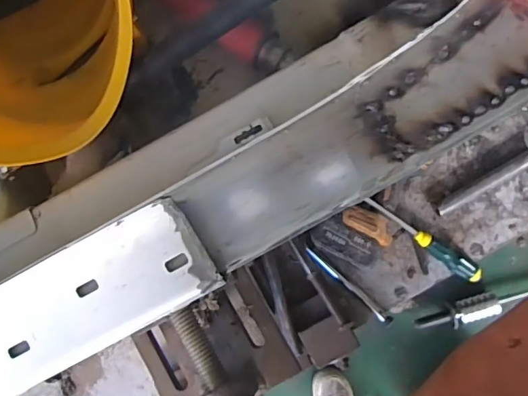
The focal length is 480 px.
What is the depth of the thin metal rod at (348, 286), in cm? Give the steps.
Edges: (305, 246), (390, 322)
Actual span ≈ 19.4 cm
Span in the image = √((390 − 305)² + (322 − 246)²) = 114 px
Depth = focal length × actual span / span in the image = 480 × 19.4 / 114 = 81.7 cm
